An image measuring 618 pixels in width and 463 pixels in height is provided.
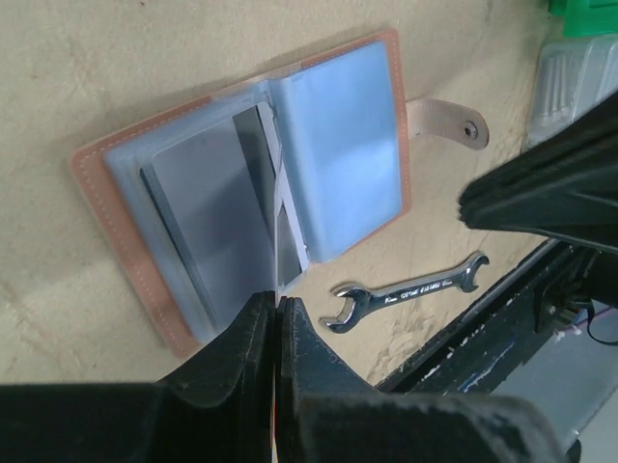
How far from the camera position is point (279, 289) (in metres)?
0.20

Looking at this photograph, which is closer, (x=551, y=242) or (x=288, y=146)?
(x=288, y=146)

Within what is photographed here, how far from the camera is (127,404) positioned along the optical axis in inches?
1.23

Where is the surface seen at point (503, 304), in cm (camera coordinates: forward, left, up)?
(40.4, -18.7, -7.0)

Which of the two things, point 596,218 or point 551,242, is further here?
point 551,242

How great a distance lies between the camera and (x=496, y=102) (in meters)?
0.28

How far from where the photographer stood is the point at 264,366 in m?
0.09

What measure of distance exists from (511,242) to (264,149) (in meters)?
0.29

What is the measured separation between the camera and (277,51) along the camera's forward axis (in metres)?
0.17

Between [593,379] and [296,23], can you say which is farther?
[593,379]

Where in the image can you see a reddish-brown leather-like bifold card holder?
(339, 145)

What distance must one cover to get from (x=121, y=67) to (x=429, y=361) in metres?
0.32

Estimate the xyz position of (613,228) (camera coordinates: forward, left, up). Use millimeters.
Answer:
(176, -127, 1)

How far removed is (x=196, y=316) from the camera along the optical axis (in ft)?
0.58

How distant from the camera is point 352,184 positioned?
8.31 inches

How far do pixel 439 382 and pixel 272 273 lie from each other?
10.20 inches

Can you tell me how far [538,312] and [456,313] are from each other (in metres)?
0.15

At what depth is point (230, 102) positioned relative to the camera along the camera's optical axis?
0.16 m
